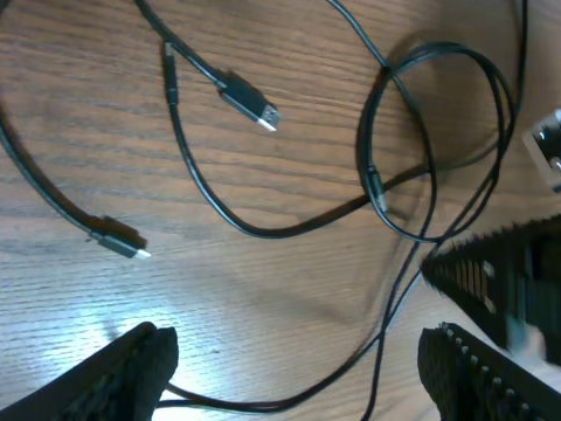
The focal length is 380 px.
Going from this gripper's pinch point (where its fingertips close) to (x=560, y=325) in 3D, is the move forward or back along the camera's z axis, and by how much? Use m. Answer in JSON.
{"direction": "forward", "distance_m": 0.081}

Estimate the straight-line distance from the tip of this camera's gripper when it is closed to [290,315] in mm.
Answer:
194

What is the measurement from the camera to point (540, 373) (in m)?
0.491

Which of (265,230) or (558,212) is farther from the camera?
(558,212)

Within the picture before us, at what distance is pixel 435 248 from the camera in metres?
0.343

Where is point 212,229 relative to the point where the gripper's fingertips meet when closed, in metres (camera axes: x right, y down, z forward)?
(-0.047, -0.022, 0.149)

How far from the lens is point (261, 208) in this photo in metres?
0.257

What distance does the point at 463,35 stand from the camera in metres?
0.312

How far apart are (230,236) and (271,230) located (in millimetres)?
29

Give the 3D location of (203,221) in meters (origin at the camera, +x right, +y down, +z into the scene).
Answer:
(-0.048, 0.007, 0.240)

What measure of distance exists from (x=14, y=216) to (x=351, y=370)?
0.882ft

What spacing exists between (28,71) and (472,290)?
0.872 ft

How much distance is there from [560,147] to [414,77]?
0.441 feet

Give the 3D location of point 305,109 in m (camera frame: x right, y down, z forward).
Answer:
(0.017, -0.069, 0.258)

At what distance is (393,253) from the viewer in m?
0.321

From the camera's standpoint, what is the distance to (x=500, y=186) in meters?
0.373

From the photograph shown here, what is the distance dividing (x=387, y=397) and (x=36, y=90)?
361 millimetres

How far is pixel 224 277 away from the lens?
0.833ft

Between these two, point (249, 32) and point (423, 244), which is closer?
point (249, 32)

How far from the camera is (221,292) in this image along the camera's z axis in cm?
25.5

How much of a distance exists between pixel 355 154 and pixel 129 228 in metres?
0.165

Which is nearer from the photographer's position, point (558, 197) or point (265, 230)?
point (265, 230)

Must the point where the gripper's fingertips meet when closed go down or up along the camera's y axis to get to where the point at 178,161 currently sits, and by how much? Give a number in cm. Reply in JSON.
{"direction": "up", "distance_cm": 6.2}

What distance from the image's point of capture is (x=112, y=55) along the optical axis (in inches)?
7.91

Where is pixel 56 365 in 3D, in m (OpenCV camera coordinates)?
(-0.125, 0.087, 0.217)

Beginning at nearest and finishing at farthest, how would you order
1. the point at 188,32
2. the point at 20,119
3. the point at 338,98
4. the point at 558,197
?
the point at 20,119 < the point at 188,32 < the point at 338,98 < the point at 558,197

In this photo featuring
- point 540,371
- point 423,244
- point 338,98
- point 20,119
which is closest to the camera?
point 20,119
